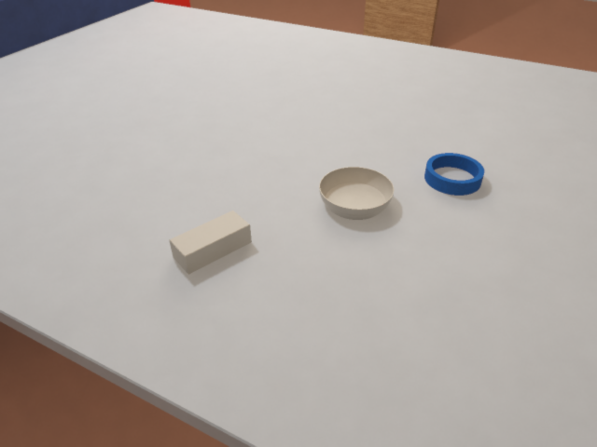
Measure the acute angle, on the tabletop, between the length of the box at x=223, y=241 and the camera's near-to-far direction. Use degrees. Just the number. 51
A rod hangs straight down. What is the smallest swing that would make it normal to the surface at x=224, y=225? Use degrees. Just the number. 0
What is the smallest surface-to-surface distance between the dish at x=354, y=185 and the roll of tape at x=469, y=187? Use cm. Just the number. 7.7
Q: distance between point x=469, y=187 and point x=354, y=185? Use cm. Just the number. 18.4
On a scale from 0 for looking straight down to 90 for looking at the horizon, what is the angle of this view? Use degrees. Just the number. 51
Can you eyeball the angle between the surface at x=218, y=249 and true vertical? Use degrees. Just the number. 0
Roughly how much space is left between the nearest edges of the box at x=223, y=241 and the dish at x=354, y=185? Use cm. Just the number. 12.7
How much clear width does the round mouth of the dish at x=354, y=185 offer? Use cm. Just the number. 11.3
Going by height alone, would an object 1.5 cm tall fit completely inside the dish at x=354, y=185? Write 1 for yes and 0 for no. 1
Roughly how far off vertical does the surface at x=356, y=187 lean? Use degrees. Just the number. 89
